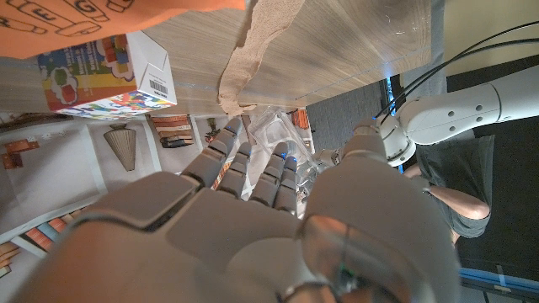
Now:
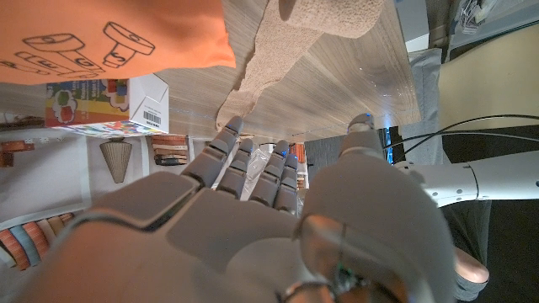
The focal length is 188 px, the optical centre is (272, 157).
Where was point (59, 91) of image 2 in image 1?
[54, 69]
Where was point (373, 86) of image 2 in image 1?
[387, 21]
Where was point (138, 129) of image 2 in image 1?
[146, 101]
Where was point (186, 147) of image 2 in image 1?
[189, 127]
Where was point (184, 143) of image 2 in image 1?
[186, 123]
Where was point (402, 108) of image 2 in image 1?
[413, 47]
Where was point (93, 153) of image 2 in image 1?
[98, 144]
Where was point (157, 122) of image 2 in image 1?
[165, 92]
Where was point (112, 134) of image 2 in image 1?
[119, 112]
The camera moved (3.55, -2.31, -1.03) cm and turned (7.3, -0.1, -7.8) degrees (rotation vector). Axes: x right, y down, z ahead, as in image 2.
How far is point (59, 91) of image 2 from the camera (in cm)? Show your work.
Match in image 1: (54, 69)
Lens distortion: small, but non-square pixels can throw off triangulation
Estimated depth ≈ 26.3 cm
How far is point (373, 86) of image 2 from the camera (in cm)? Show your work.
Match in image 1: (387, 21)
Lens distortion: small, but non-square pixels can throw off triangulation
Estimated depth ≈ 39.9 cm
